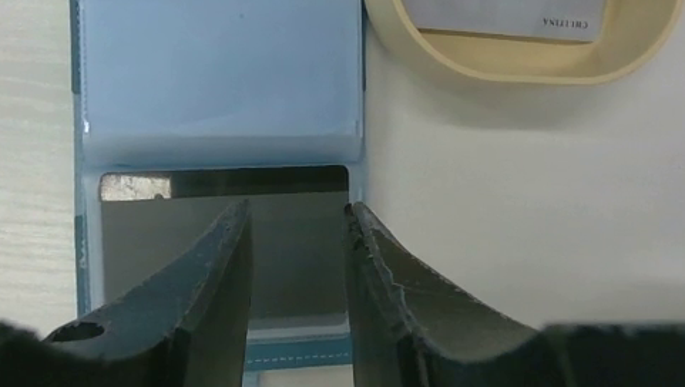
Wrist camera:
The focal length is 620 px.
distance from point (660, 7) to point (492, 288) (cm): 12
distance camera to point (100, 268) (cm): 21
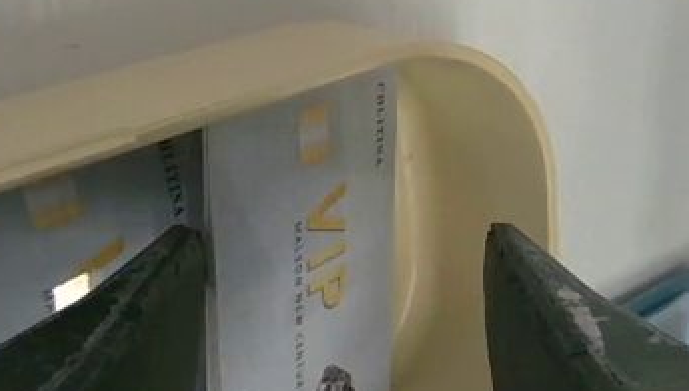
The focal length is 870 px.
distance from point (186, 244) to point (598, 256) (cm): 16
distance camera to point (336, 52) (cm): 15
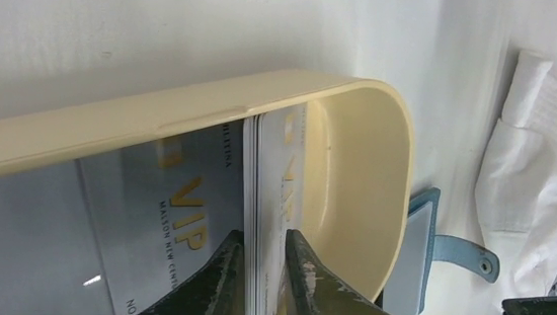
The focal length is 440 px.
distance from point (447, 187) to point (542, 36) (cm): 15
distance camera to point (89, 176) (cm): 12
